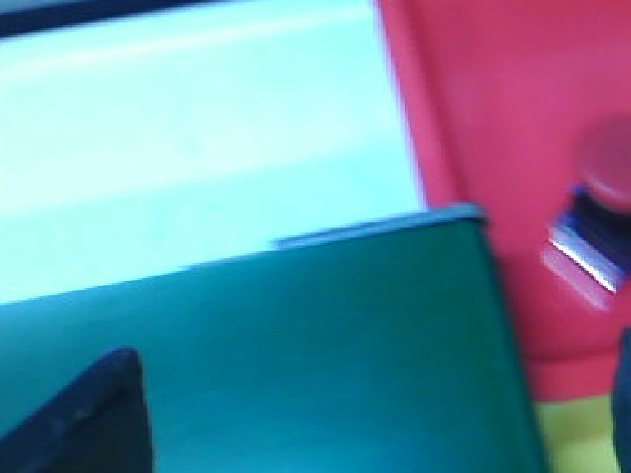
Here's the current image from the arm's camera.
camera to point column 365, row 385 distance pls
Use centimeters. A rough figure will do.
It's about 28 centimeters away.

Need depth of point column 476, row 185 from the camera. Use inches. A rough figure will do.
I'd estimate 15 inches.

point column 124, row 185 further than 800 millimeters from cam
No

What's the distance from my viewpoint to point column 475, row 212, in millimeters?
Maybe 295 millimeters.

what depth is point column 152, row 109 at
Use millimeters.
It's 411 millimeters away.

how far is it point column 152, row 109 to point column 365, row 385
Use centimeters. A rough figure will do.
That's roughly 20 centimeters.

